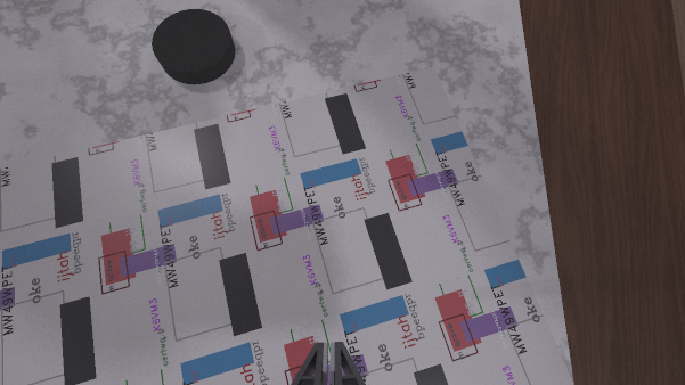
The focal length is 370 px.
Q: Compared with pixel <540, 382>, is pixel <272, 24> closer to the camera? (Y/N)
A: N
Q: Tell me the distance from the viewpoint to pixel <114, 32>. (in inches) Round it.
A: 10 inches
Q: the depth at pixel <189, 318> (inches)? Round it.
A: 7 inches
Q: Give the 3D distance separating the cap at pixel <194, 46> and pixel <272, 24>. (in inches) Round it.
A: 2 inches
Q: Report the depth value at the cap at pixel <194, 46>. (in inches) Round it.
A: 9 inches
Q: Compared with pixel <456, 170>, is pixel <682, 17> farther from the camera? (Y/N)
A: Y
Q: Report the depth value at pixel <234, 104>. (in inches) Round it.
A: 9 inches
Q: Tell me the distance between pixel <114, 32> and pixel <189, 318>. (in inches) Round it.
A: 8 inches
